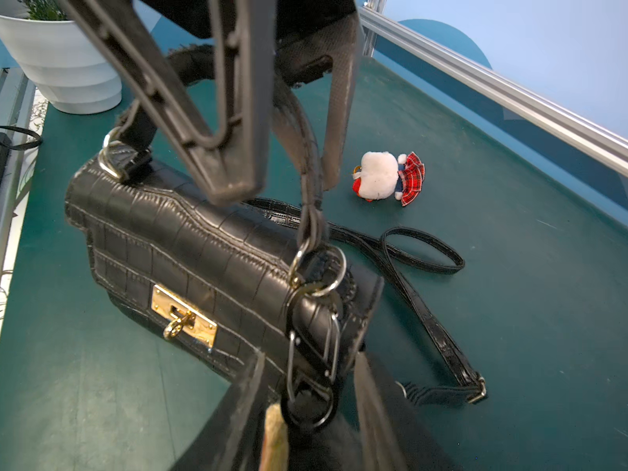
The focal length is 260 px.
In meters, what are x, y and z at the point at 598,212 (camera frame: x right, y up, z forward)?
(0.449, 0.034, 0.433)

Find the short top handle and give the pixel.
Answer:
(295, 135)

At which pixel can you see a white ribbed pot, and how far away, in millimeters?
[55, 69], 333 millimeters

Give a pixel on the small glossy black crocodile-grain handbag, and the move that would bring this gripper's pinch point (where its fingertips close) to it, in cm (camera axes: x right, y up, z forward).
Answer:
[189, 252], offset (-6.4, 3.9, 4.2)

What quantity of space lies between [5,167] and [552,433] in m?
0.613

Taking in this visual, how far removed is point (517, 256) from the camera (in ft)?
1.128

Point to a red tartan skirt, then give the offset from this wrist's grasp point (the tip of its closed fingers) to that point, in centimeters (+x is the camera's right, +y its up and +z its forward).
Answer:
(413, 179), offset (13.0, 11.5, 24.6)

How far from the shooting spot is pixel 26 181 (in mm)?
297

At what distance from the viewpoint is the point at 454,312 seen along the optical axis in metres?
0.280

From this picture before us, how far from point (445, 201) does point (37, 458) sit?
18.50 inches

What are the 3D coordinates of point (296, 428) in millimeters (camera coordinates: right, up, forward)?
(-8, -76, 115)

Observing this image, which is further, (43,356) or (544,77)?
(544,77)

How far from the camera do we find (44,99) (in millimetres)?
403

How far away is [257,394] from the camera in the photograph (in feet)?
0.238

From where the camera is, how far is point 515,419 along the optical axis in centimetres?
22.6

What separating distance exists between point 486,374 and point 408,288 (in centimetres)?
9.2

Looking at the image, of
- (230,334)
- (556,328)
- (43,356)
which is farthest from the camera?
(556,328)

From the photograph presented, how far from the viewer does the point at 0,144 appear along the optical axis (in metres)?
0.307

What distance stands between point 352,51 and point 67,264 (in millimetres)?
304

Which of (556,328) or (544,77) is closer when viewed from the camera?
(556,328)

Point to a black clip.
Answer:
[308, 404]

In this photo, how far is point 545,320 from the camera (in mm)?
290
